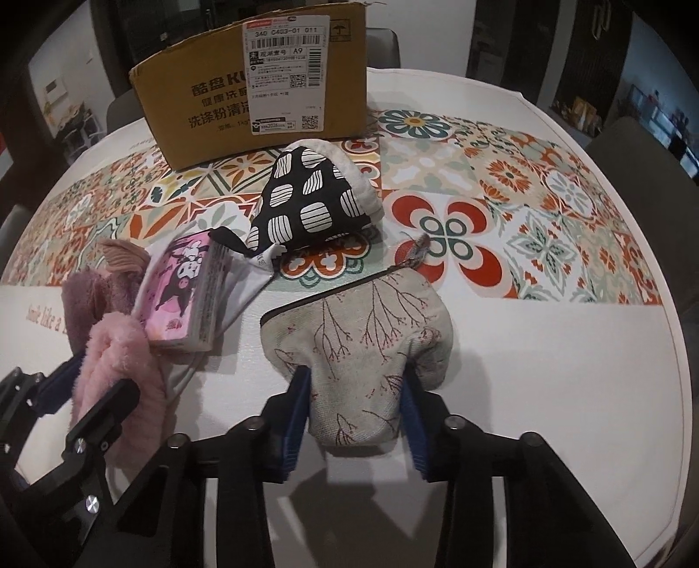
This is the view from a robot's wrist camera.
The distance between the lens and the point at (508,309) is 0.150 m.
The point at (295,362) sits 0.126 m from the camera.
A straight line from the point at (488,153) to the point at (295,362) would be 0.285 m long.
